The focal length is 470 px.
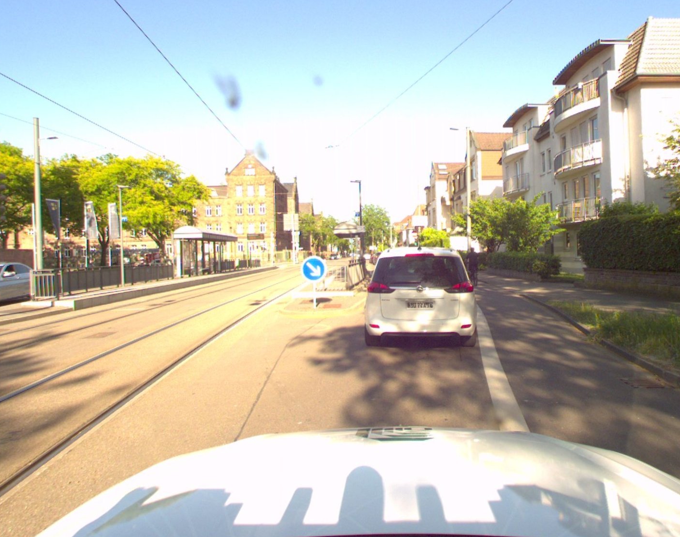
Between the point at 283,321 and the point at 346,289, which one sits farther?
the point at 346,289

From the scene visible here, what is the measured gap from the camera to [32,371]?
23.2 feet

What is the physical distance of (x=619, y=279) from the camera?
13353mm

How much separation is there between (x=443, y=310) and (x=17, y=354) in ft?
23.1

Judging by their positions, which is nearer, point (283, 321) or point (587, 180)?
point (283, 321)

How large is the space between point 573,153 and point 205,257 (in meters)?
25.1

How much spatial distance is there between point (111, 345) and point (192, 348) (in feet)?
5.58

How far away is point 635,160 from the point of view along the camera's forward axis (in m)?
19.7

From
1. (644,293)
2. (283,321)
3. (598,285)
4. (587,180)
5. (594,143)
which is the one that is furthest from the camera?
(587,180)

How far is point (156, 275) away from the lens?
26810 mm

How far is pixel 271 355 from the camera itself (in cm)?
724

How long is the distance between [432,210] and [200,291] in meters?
50.6

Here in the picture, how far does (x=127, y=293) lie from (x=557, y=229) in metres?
20.5

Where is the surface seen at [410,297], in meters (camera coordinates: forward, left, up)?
(6.97, -1.09, -0.43)

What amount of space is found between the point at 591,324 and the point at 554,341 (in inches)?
58.9

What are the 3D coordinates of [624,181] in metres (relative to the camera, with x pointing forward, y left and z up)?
(20.38, -13.38, 4.01)

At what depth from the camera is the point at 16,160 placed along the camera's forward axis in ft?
185

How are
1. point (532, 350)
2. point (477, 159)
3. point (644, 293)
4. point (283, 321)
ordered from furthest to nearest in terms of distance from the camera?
point (477, 159) → point (644, 293) → point (283, 321) → point (532, 350)

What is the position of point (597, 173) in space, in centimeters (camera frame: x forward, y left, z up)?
(2236, -1321, 475)

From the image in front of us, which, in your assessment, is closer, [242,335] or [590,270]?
[242,335]

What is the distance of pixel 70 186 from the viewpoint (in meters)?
57.7

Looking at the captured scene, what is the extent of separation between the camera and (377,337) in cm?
744

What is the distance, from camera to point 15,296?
17.5 metres
